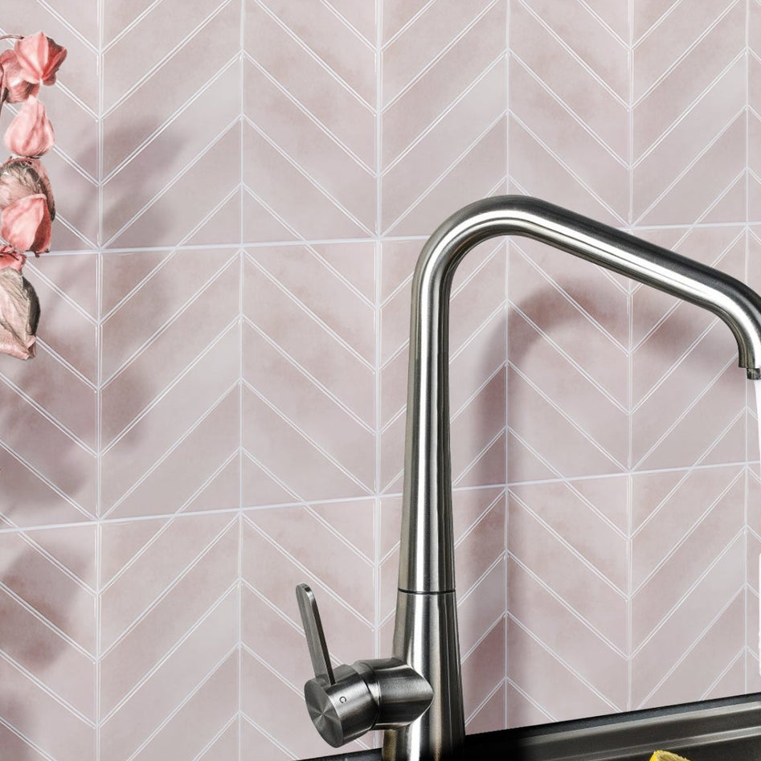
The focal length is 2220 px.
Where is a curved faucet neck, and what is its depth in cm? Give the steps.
Location: (435, 348)
Edges: (407, 447), (663, 249)
Apparent size = √((663 − 407)² + (447 − 249)²) = 324 px
True size ≈ 20.3 cm
Depth = focal length × true size / apparent size = 2220 × 20.3 / 324 = 139.1 cm
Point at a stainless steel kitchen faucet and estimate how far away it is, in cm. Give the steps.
Location: (425, 513)
Edges: (339, 743), (606, 229)
Apparent size = √((606 − 339)² + (743 − 229)²) = 579 px
True size ≈ 36.5 cm
Depth = focal length × true size / apparent size = 2220 × 36.5 / 579 = 139.9 cm
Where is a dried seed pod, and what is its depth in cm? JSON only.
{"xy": [5, 313], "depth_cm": 125.6}
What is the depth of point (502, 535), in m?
1.56
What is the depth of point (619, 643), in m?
1.61
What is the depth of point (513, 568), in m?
1.57
